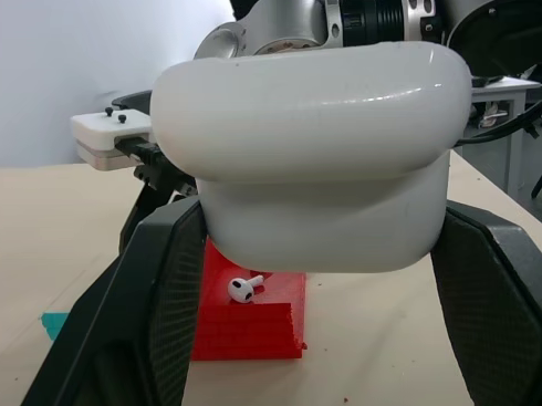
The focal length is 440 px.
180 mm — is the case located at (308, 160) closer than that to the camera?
yes
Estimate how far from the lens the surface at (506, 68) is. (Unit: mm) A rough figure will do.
270 mm
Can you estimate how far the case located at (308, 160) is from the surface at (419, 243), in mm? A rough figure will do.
30 mm
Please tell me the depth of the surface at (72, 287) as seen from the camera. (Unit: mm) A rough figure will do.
408 mm
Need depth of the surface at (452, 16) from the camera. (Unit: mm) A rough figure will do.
252 mm
